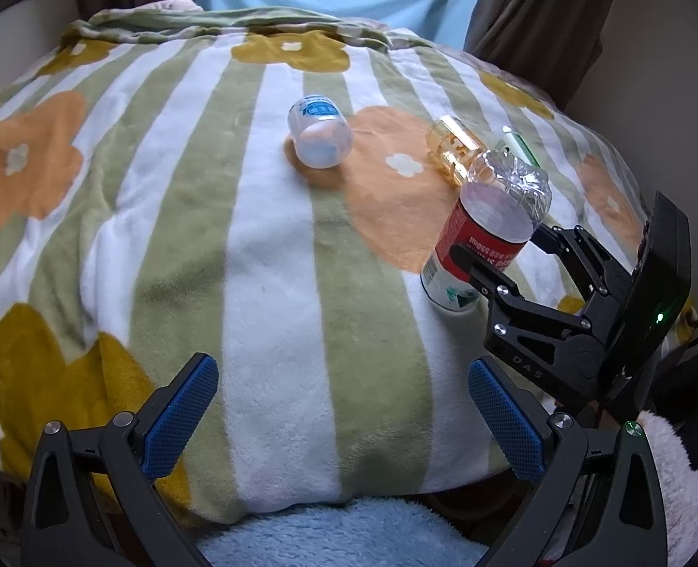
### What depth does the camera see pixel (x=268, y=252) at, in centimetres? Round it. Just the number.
22

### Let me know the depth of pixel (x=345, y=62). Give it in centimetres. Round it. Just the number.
48

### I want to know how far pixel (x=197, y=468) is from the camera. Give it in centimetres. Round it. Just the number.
15

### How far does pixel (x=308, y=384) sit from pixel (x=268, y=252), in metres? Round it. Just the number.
0.10

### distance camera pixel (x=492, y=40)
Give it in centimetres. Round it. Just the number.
80

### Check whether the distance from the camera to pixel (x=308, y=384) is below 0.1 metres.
No.

